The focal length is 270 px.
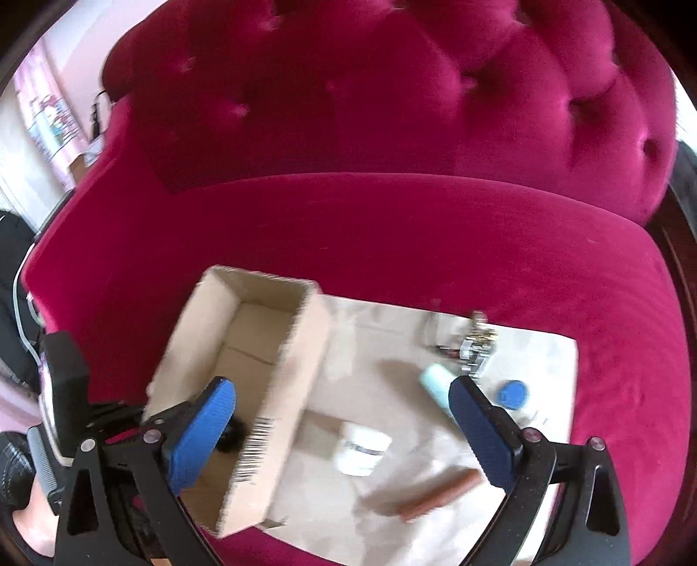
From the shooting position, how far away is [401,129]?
296mm

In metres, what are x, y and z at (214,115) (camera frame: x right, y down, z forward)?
(-0.221, -0.310, 0.320)

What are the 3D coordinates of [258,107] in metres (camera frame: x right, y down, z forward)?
(-0.134, -0.292, 0.305)

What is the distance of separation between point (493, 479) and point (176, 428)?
4.18 inches

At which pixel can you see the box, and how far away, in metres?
[287, 392], 0.185 metres

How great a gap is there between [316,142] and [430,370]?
34.3 cm

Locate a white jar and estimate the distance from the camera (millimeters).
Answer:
(363, 449), 172 millimeters

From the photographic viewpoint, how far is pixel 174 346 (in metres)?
0.198

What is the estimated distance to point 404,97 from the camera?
0.841 ft

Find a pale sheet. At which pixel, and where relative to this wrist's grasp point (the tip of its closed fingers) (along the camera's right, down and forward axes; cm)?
(392, 500), offset (3.6, 12.7, 4.1)

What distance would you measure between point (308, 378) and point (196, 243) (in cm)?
28.3

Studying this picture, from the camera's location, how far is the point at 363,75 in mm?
242

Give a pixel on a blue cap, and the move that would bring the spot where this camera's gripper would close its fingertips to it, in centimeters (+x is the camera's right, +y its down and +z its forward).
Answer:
(513, 394), offset (14.6, 4.6, 6.1)

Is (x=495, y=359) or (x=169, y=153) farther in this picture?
(x=169, y=153)

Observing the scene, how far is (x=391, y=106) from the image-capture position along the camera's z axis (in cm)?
27.2

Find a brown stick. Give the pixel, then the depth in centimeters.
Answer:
[439, 494], 16.1 centimeters

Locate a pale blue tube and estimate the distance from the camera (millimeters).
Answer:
(435, 384), 194 millimeters

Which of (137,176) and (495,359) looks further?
(137,176)

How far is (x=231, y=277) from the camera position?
22.9 cm

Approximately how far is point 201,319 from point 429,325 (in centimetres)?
21.4

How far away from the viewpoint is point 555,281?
0.225 m

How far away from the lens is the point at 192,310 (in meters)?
0.211

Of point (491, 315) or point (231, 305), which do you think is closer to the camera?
point (491, 315)
